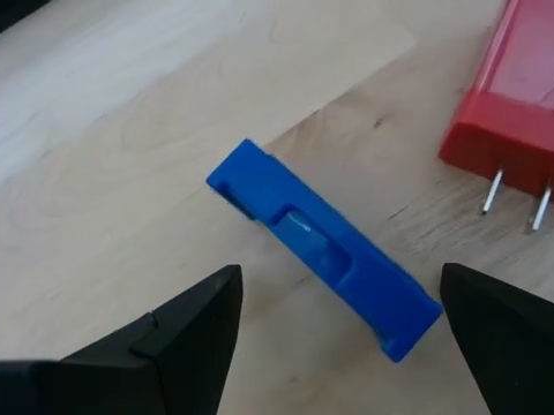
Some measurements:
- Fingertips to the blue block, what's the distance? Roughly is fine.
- 24 millimeters.
